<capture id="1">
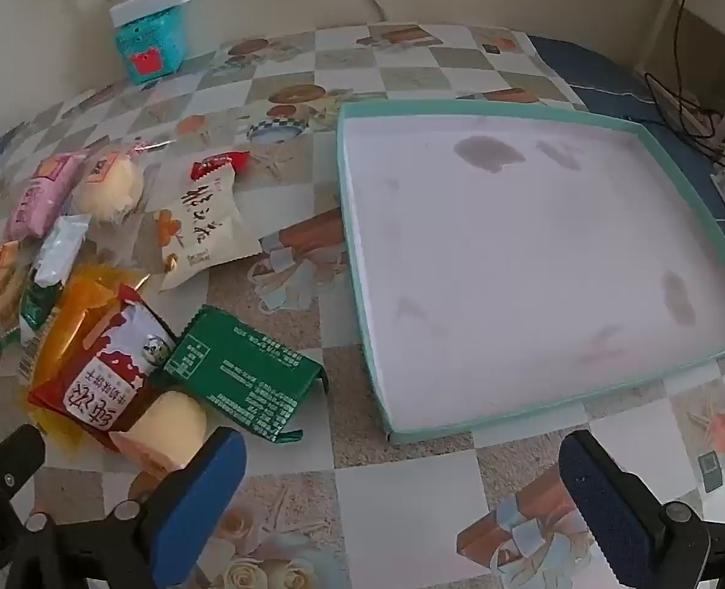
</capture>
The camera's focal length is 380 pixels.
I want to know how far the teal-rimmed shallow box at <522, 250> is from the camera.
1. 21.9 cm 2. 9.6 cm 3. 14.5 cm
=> 1
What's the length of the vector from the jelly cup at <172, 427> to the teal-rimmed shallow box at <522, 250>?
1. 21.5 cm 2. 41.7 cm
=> 1
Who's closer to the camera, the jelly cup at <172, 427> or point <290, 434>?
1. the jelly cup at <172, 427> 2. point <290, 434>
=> 1
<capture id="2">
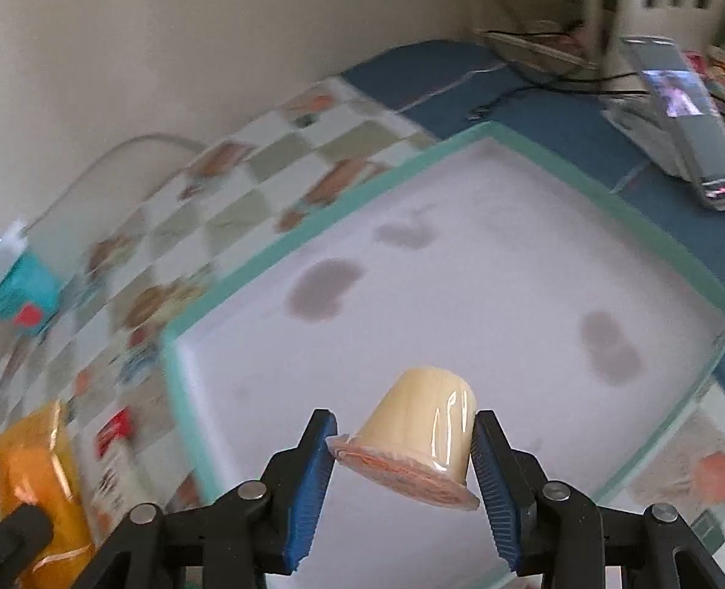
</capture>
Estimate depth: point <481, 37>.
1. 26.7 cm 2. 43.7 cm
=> 2
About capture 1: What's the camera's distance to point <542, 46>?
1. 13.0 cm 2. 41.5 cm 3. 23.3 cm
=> 2
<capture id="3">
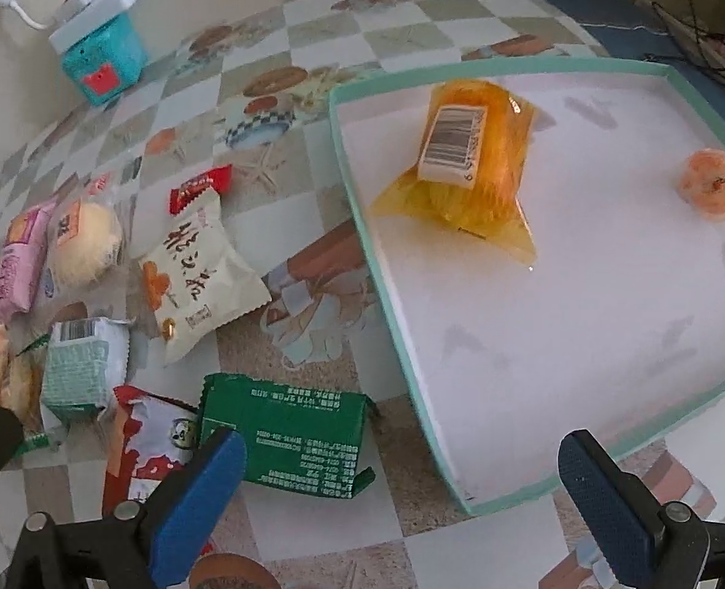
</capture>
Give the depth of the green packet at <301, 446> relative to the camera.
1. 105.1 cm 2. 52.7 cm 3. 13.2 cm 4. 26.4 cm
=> 3
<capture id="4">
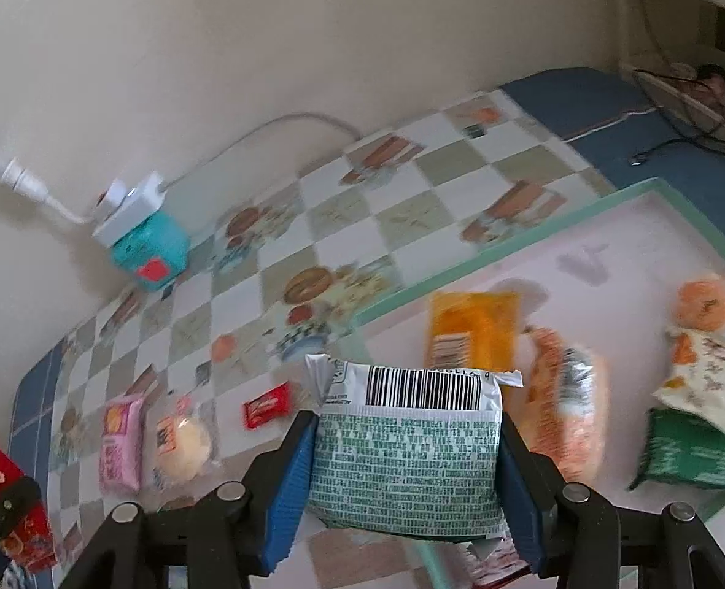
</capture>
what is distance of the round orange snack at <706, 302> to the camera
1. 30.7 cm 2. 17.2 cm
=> 2
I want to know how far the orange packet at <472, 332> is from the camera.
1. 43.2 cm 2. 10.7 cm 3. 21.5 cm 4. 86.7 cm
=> 3
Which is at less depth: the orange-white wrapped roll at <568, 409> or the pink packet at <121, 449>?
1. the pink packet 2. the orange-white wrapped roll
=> 2
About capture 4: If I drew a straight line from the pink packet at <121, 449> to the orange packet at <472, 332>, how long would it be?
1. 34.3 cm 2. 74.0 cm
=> 1
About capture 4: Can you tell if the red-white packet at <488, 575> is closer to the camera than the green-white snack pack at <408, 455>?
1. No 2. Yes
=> 1
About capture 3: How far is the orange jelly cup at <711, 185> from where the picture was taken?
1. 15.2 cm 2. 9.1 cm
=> 1
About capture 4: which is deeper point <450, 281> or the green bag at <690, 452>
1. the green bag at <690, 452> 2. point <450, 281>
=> 2
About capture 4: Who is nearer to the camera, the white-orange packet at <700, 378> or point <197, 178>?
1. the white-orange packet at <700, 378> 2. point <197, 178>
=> 1
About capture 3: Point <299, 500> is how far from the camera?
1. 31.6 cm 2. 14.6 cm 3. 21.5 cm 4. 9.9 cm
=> 2
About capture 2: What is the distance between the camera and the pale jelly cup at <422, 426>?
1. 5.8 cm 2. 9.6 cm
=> 2
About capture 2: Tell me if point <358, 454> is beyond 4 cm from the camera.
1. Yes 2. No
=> 1
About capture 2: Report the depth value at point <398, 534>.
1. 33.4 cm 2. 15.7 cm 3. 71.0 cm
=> 2
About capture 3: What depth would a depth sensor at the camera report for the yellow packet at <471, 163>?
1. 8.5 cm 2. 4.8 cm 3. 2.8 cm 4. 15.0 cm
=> 4
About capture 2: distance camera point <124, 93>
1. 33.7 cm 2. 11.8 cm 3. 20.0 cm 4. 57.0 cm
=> 1
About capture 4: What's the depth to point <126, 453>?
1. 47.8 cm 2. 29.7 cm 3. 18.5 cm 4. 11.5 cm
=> 2
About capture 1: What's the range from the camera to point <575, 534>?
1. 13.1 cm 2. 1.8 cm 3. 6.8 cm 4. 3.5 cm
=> 1
